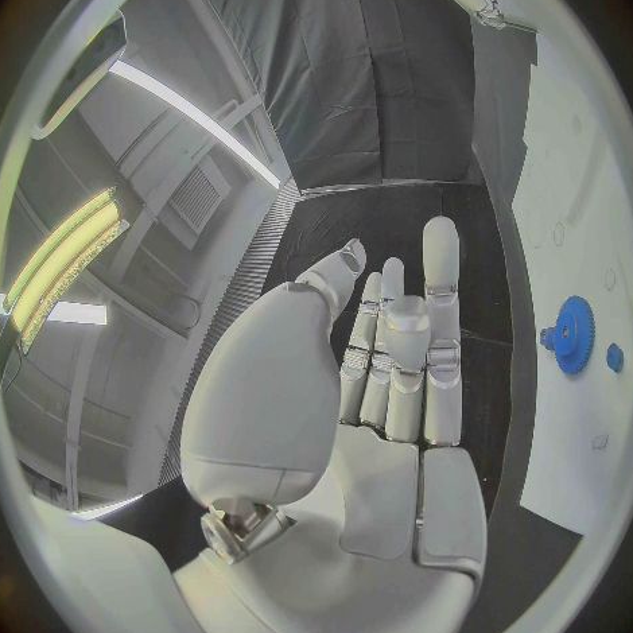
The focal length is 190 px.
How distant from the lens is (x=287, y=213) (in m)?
1.49

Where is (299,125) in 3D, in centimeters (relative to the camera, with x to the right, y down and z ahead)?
(-11.1, -93.1, 87.9)

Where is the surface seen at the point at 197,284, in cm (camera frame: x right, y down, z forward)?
(-106.0, -22.6, 141.2)

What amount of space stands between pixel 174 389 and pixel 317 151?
1.80 metres

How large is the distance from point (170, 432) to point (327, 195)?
2.04 m

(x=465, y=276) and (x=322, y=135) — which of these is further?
(x=322, y=135)

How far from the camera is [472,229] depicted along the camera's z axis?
76.4cm

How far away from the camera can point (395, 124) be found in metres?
0.74

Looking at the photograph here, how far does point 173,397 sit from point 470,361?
1.98 m

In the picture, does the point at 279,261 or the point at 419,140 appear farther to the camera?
the point at 279,261

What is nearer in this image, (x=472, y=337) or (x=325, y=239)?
(x=472, y=337)

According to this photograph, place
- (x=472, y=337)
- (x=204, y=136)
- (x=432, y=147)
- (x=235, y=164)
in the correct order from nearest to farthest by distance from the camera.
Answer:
1. (x=472, y=337)
2. (x=432, y=147)
3. (x=204, y=136)
4. (x=235, y=164)

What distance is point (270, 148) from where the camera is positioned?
1.87m

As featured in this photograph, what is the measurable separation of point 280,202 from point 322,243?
79.2 cm

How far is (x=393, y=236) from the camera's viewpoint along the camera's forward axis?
94.6 centimetres

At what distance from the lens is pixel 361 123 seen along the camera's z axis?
0.79m

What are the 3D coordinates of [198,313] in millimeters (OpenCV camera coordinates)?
(-1047, -25, 1424)

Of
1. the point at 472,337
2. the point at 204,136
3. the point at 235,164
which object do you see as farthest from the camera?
the point at 235,164

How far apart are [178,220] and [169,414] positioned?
1.30m

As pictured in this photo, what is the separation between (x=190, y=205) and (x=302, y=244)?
3.494 feet

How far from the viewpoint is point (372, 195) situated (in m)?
1.13

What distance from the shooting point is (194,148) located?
1153mm

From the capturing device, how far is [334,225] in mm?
1172
